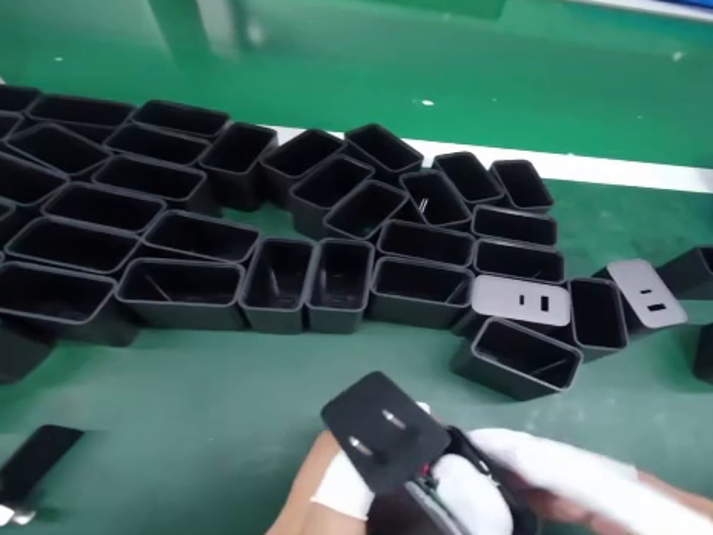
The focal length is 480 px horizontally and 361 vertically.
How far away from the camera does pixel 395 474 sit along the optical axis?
0.142 m

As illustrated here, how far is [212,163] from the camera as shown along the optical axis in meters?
0.303

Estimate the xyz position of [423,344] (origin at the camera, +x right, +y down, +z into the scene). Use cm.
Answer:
(4.3, 6.3, 29.9)

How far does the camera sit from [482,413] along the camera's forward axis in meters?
0.278

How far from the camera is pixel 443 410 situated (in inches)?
10.98

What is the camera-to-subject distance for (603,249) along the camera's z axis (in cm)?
34.8

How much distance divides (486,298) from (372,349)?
8.4 centimetres

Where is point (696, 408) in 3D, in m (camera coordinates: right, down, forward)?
(0.214, 0.117, 0.285)

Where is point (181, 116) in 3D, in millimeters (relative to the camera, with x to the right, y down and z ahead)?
(-112, -130, 323)

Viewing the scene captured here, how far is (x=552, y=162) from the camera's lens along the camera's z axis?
415 millimetres

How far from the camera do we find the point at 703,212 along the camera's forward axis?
37.8cm

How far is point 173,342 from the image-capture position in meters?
0.298

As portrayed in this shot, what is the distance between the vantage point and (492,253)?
30.3 centimetres
